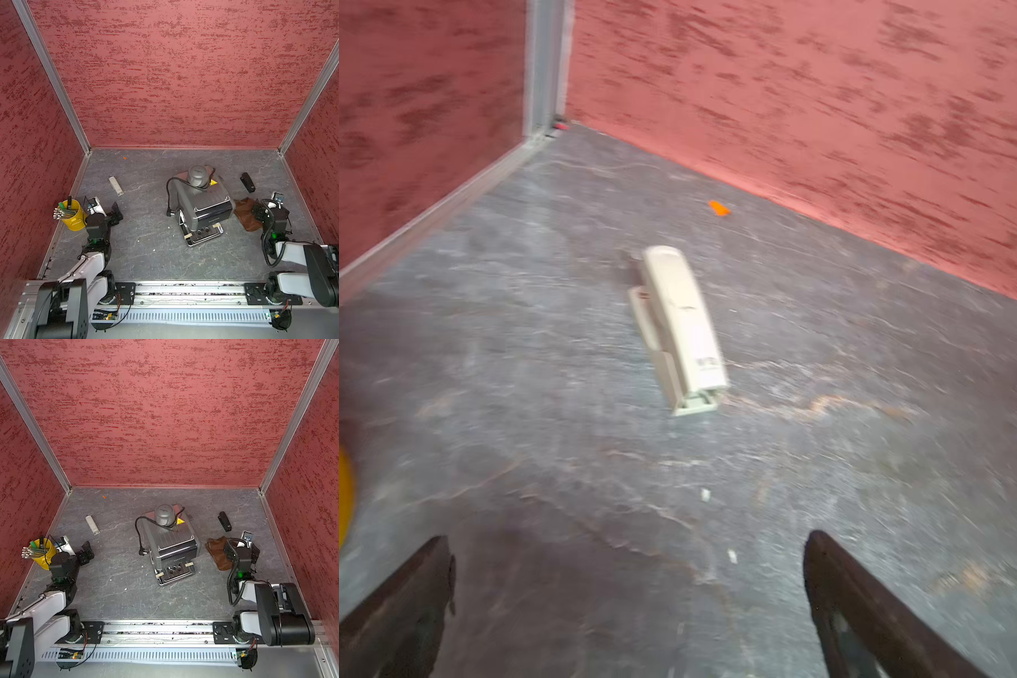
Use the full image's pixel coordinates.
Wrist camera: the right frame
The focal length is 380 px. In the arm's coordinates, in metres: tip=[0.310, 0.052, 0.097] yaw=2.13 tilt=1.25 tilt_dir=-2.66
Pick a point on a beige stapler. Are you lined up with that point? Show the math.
Beige stapler: pixel (681, 328)
Where the gripper would land if lowered vertically: (578, 624)
Error right in the picture ≈ 0.043 m
Error up in the picture ≈ 0.129 m
Picture right, in the arm's axes = (cos(yaw), sin(yaw)) = (cos(2.13), sin(2.13)) = (-0.531, 0.848)
Picture up, in the arm's axes = (-sin(yaw), cos(yaw)) = (-0.848, -0.531)
Move = error right × picture right + error up × picture up = 0.043 × (-0.531, 0.848) + 0.129 × (-0.848, -0.531) = (-0.132, -0.032) m
New position = tip + move = (0.310, 0.052) + (-0.132, -0.032) = (0.178, 0.020) m
Length of the move = √((-0.132)² + (-0.032)²) = 0.136 m
Lined up (within 0.02 m)? 0.136 ≥ 0.02, so no
